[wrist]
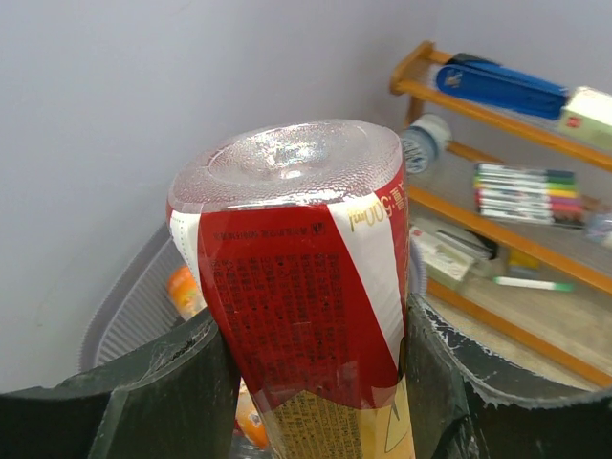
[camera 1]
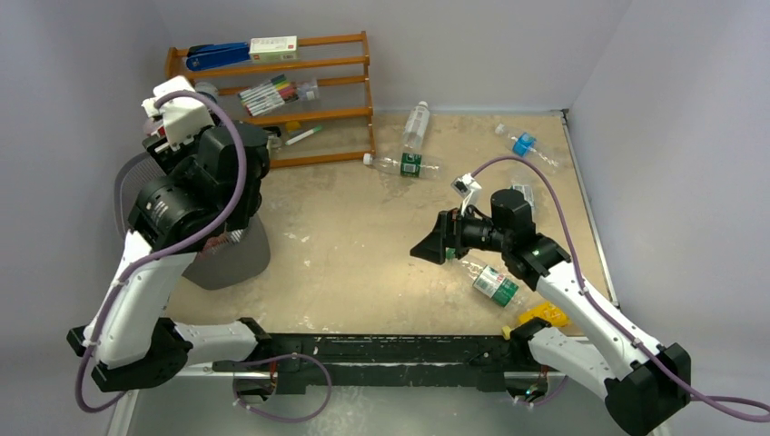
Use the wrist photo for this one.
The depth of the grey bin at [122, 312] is three hundred fifty-nine millimetres.
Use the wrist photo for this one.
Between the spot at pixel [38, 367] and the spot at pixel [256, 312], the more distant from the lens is the spot at pixel [38, 367].
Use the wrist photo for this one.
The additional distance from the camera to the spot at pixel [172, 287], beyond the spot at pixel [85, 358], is seventy-three millimetres.
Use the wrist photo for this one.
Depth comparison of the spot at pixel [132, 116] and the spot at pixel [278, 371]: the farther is the spot at pixel [132, 116].
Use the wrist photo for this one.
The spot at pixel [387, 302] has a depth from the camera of one hundred two millimetres.
